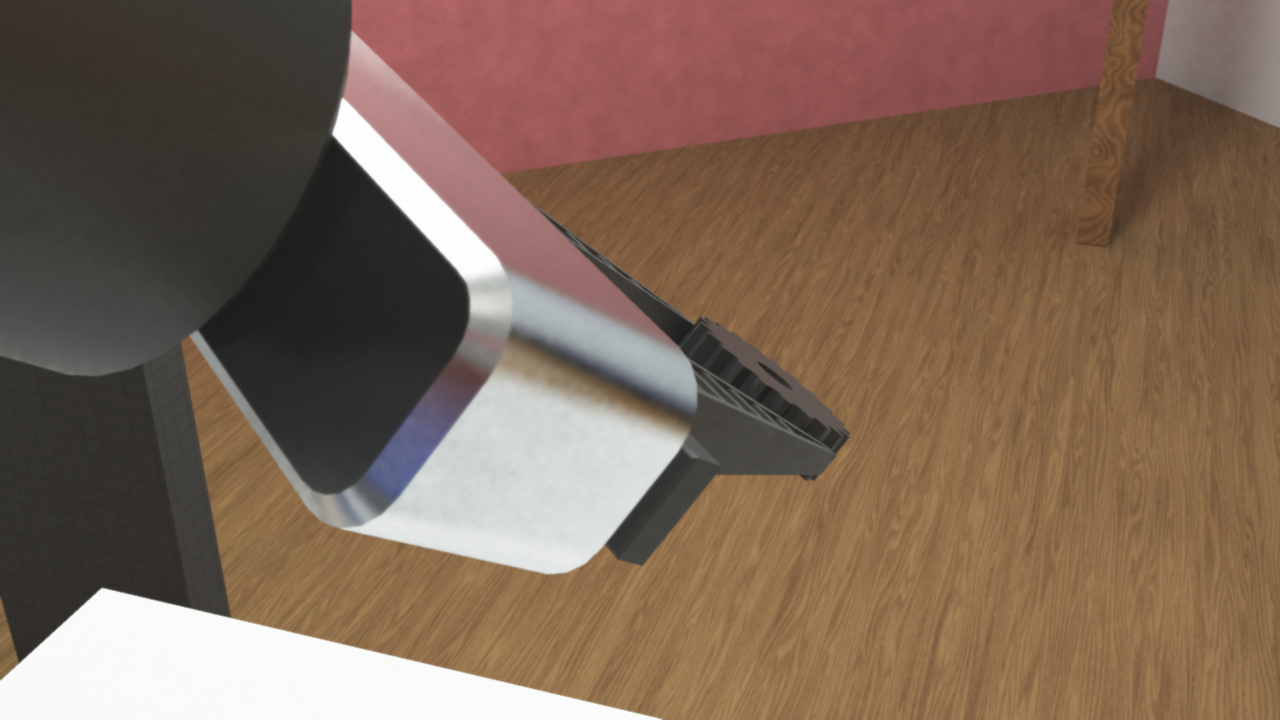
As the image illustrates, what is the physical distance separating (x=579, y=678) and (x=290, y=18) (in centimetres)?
169.7

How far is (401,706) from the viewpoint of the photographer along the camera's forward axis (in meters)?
0.447

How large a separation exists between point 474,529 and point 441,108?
10.344 feet

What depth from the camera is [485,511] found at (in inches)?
5.40

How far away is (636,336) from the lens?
0.145 metres

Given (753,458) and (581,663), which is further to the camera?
(581,663)

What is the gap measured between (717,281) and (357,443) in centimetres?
268.2

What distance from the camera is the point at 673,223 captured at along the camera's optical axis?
306.0 cm

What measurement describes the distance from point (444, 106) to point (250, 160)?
3.150m

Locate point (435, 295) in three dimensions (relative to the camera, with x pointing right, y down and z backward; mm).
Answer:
(-19, -6, -128)

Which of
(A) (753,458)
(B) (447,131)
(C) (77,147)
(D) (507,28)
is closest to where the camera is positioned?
(C) (77,147)

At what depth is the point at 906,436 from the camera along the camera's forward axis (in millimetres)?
2279

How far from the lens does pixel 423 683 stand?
457 mm

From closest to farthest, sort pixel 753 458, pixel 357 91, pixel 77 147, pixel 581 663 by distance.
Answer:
1. pixel 77 147
2. pixel 357 91
3. pixel 753 458
4. pixel 581 663

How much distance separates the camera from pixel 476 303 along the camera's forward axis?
12.6 centimetres

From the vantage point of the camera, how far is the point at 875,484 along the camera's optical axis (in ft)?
7.076

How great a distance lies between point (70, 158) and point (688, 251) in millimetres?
2820

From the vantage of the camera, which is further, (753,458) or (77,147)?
(753,458)

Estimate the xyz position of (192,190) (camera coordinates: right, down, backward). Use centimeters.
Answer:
(-4.1, -1.6, -13.0)

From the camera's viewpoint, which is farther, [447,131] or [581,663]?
[581,663]

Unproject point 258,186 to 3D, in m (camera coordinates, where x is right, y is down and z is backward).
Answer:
(-0.036, -0.016, -0.134)

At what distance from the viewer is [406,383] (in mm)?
128
